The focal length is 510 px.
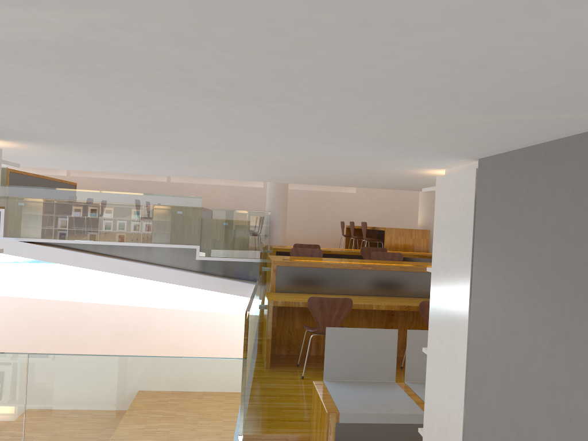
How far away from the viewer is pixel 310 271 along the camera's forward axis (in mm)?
5085

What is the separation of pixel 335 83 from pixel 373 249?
6536 millimetres

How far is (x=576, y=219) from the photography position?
3.83 ft

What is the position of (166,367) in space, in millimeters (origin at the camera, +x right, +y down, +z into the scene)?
(-736, 852, 2946)

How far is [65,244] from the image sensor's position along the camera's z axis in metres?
7.84

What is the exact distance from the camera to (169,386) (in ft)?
9.67

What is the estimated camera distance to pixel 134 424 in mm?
2928

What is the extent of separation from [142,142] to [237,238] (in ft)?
21.1

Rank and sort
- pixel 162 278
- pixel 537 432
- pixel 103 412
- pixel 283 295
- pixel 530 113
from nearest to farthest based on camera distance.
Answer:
pixel 530 113
pixel 537 432
pixel 103 412
pixel 283 295
pixel 162 278

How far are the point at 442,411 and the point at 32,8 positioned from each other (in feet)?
5.86

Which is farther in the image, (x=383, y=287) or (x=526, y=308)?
(x=383, y=287)

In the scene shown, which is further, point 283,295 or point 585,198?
point 283,295

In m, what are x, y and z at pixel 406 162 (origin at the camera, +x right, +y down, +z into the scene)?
(0.41, -0.21, 1.85)

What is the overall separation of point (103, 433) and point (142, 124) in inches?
88.5

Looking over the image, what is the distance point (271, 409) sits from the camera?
355cm

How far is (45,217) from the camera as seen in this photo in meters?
7.56

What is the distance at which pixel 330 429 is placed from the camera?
263 cm

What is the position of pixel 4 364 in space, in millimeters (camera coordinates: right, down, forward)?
(-1620, 806, 2854)

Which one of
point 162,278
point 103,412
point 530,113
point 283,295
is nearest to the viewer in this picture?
point 530,113

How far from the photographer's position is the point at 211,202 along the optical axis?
1171 centimetres

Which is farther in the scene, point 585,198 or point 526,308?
point 526,308

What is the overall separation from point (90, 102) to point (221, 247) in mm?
7000

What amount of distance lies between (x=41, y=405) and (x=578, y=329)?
111 inches
